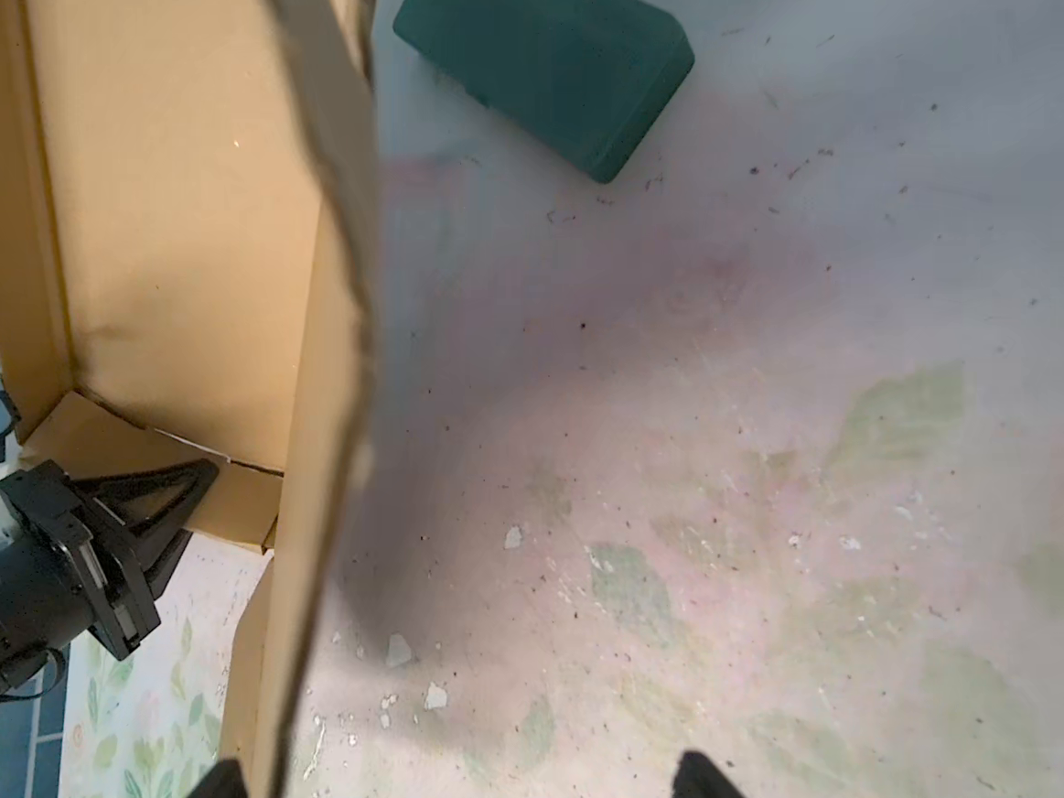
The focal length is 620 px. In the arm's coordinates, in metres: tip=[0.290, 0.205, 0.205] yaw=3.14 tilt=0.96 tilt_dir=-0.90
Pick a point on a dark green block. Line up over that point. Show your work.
Dark green block: pixel (560, 51)
Spot straight below the gripper: (780, 668)
Error right in the image ≈ -0.060 m
Error up in the image ≈ 0.274 m
Image right, in the arm's axes = (cos(yaw), sin(yaw)) = (cos(3.14), sin(3.14)) = (-1.000, 0.002)
Image up, in the arm's axes = (-sin(yaw), cos(yaw)) = (-0.002, -1.000)
Move = error right × image right + error up × image up = -0.060 × (-1.000, 0.002) + 0.274 × (-0.002, -1.000) = (0.059, -0.274) m
Target = tip + move = (0.290, 0.205) + (0.059, -0.274) = (0.349, -0.069) m
Length of the move = √(0.059² + (-0.274)²) = 0.280 m
Lined up before the move (within 0.02 m)? 0.280 ≥ 0.02, so no
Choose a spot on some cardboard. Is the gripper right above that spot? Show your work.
Cardboard: pixel (157, 101)
Spot straight below the gripper: (780, 668)
Error right in the image ≈ -0.160 m
Error up in the image ≈ 0.208 m
Image right, in the arm's axes = (cos(yaw), sin(yaw)) = (cos(3.14), sin(3.14)) = (-1.000, 0.002)
Image up, in the arm's axes = (-sin(yaw), cos(yaw)) = (-0.002, -1.000)
Move = error right × image right + error up × image up = -0.160 × (-1.000, 0.002) + 0.208 × (-0.002, -1.000) = (0.160, -0.208) m
Target = tip + move = (0.290, 0.205) + (0.160, -0.208) = (0.450, -0.003) m
Length of the move = √(0.160² + (-0.208)²) = 0.262 m
Lined up (within 0.02 m)? 0.262 ≥ 0.02, so no
